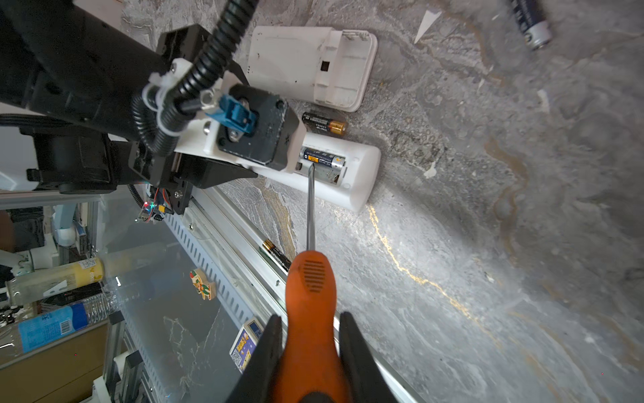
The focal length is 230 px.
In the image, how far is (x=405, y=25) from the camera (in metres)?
0.159

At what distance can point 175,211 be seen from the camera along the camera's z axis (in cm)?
36.0

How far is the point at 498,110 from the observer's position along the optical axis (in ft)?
0.446

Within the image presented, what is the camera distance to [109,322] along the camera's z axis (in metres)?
0.579

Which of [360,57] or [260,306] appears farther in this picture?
[260,306]

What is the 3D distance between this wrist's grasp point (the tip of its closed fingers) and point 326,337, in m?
0.024

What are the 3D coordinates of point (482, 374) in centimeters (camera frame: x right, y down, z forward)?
(12.0, 11.4, 15.4)

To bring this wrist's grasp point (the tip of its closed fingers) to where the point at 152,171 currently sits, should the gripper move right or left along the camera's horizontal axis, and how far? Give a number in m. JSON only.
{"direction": "left", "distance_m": 0.104}

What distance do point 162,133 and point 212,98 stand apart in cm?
4.0

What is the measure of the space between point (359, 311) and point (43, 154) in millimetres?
372

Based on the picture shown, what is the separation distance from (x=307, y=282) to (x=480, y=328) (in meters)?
0.146

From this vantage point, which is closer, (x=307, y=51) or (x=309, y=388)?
(x=309, y=388)

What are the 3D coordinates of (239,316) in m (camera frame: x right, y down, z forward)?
(-0.092, 0.150, 0.303)

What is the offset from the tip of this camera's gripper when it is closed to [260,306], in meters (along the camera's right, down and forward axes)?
(-0.057, 0.074, 0.180)

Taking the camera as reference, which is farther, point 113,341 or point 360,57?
point 113,341

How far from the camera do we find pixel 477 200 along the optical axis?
0.146 meters

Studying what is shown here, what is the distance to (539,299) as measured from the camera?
0.134 m

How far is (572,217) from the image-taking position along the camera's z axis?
0.123m

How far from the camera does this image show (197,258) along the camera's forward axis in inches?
13.77

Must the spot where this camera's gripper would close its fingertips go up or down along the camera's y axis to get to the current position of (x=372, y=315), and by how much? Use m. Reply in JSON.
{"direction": "down", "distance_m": 0.045}

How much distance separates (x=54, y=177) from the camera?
25.4 centimetres

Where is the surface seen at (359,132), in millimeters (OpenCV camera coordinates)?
(43, -50, 186)

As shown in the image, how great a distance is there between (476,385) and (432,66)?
20.8 cm

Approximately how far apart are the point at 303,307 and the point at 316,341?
0.011m

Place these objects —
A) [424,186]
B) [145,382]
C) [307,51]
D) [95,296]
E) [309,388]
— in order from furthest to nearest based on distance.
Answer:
[95,296] > [145,382] > [307,51] > [424,186] > [309,388]

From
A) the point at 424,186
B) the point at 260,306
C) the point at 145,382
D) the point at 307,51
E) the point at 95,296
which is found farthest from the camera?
the point at 95,296

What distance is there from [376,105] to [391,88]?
1.5cm
